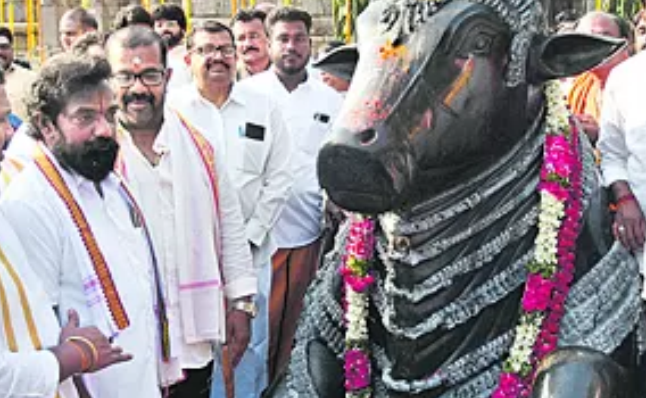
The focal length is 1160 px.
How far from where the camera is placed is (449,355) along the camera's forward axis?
3356 millimetres

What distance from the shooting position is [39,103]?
330 centimetres

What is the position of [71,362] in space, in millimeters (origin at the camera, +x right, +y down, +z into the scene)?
(-593, 390, 2843)

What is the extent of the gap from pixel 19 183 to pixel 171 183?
865 millimetres

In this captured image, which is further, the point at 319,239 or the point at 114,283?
the point at 319,239

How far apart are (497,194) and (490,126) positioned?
0.21 metres

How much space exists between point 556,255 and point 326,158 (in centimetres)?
78

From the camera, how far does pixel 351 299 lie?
3.52 meters

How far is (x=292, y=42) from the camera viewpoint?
18.6ft

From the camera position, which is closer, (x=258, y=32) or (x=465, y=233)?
(x=465, y=233)

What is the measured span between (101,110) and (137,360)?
2.30ft

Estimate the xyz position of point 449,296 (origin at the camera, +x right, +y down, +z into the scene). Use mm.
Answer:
(365, 283, 3329)

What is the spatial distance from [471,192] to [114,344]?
1071 millimetres

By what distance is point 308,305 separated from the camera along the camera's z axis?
149 inches

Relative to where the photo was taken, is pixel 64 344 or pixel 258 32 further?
pixel 258 32

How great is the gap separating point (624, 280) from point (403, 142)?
89 centimetres

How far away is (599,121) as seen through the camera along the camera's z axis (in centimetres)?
436

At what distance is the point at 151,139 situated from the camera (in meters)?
3.93

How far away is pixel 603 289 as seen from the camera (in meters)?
3.37

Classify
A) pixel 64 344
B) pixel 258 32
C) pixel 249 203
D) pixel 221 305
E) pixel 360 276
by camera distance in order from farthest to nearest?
pixel 258 32
pixel 249 203
pixel 221 305
pixel 360 276
pixel 64 344

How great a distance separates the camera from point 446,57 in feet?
10.5

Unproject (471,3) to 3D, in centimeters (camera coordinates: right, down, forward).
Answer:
(42, -56, 327)

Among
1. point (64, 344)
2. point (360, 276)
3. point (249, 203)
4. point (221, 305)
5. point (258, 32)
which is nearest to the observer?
point (64, 344)
